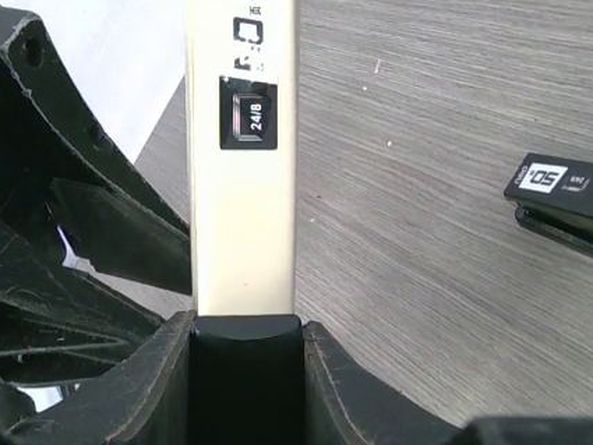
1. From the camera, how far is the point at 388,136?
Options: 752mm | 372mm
372mm
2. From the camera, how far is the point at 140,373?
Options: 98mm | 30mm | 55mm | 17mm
98mm
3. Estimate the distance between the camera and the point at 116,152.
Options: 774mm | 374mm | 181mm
181mm
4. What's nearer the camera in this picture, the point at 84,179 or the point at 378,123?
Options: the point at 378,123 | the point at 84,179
the point at 84,179
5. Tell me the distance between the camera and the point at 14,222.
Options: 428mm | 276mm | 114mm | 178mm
178mm
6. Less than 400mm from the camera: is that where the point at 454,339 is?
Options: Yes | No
Yes
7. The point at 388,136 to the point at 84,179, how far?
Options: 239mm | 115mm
239mm
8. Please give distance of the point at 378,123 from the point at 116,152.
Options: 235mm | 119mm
235mm
